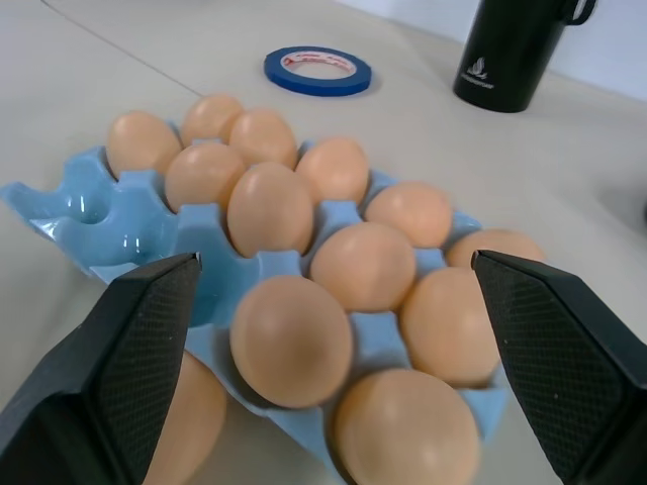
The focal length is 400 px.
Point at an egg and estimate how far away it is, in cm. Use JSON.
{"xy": [291, 342], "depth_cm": 12.9}
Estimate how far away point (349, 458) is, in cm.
12.0
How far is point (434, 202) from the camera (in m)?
0.195
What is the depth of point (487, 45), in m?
0.384
